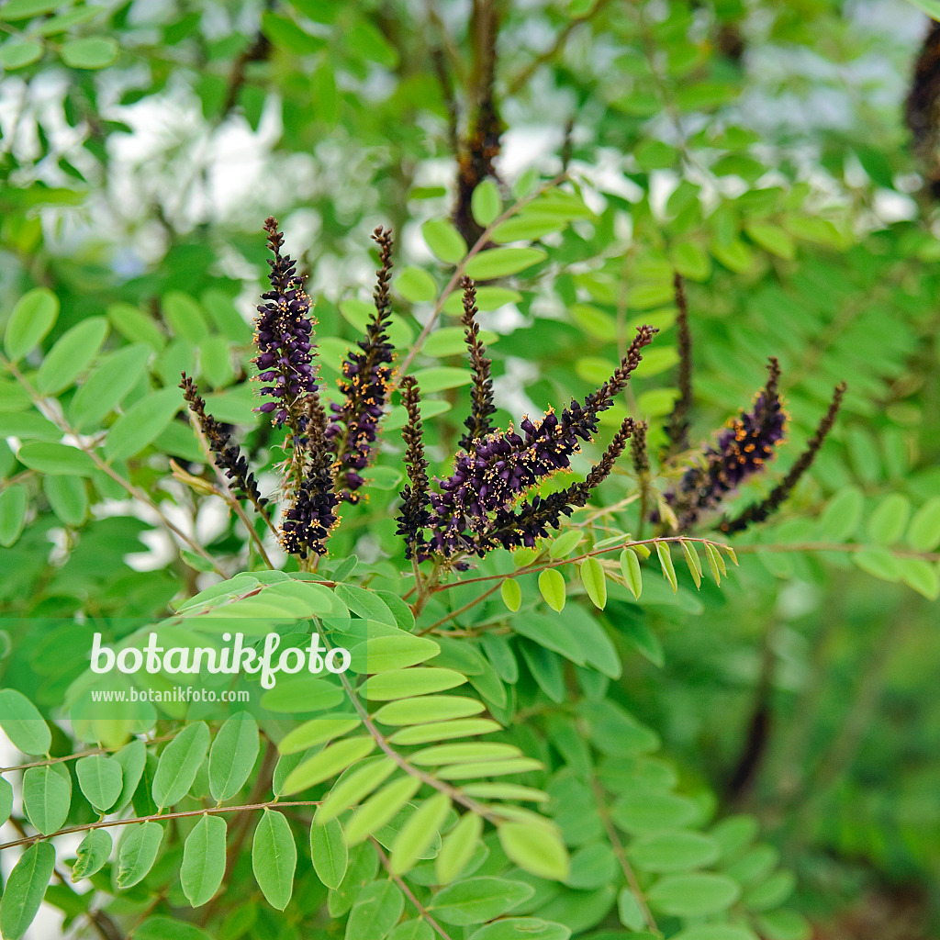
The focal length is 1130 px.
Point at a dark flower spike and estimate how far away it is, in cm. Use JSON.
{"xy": [363, 386], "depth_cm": 34.4}
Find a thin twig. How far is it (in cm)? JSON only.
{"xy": [461, 274], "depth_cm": 46.2}
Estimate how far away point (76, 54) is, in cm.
48.1
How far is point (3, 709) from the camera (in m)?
0.378
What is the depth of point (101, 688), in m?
0.315
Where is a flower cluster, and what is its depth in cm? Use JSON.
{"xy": [303, 404], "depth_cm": 35.1}
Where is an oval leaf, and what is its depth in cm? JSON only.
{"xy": [274, 858], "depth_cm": 36.2}
